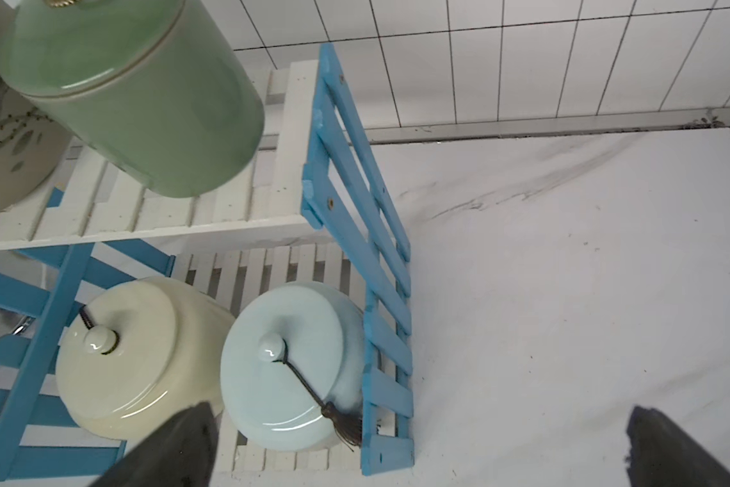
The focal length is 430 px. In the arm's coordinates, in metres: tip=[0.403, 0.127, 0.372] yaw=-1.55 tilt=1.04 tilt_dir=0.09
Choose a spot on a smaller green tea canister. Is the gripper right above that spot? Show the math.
Smaller green tea canister: at (113, 52)
Where the gripper would land: (466, 472)
Offset right in the picture ~ -0.116 m
Offset up in the picture ~ 0.117 m
Picture right, in the arm's axes = (cos(yaw), sin(yaw)) = (cos(-1.55), sin(-1.55)) = (0.021, -1.000)
Picture up, in the arm's axes = (-sin(yaw), cos(yaw)) = (1.000, 0.021)
Move = offset right * picture right + offset up * picture up = -0.116 * (0.021, -1.000) + 0.117 * (1.000, 0.021) = (0.115, 0.118) m
New position = tip + move = (0.403, 0.127) + (0.115, 0.118) = (0.518, 0.245) m
Length of the move = sqrt(0.115**2 + 0.118**2) = 0.165 m
Lined up (within 0.02 m)? 0.165 >= 0.02, so no
